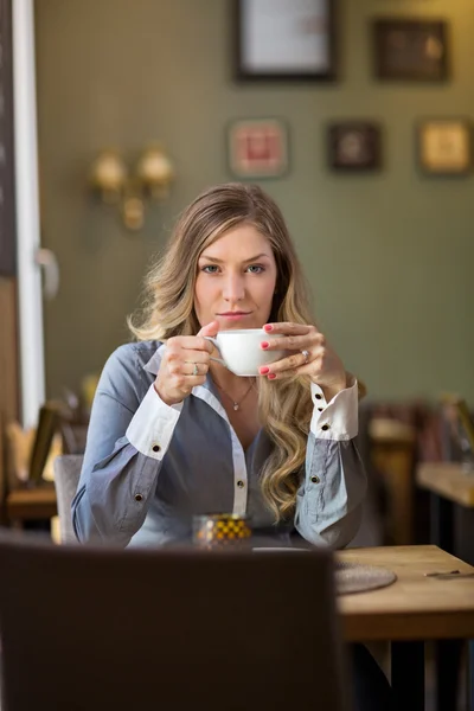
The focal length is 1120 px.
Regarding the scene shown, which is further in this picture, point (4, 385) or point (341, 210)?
point (341, 210)

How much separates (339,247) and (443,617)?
591cm

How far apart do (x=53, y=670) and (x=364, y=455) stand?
2.47m

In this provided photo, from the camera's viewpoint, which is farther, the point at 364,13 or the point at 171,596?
the point at 364,13

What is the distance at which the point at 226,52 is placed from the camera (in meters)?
7.08

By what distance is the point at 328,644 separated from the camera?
3.29 feet

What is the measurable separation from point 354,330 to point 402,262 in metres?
0.53

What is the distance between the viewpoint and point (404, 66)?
7172 mm

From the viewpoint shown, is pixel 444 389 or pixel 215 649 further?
pixel 444 389

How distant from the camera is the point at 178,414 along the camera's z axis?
71.5 inches

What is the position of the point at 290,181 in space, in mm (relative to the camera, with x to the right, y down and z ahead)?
(343, -1106, 7145)

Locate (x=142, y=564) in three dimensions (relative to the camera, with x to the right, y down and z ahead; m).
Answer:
(-0.08, 0.18, 0.98)

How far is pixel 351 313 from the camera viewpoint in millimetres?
7176

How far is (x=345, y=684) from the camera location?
1025mm

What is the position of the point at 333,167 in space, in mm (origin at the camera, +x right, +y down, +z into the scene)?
(615, -1196, 7141)

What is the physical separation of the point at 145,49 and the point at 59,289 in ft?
5.25

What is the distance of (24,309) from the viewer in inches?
199

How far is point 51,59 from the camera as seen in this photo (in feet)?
22.8

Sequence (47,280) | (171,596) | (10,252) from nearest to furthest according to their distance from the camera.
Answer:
(171,596) → (10,252) → (47,280)

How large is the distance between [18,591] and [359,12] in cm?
664

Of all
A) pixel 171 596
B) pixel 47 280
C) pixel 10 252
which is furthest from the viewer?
pixel 47 280

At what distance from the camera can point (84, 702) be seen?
1045 millimetres

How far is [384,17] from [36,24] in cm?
220
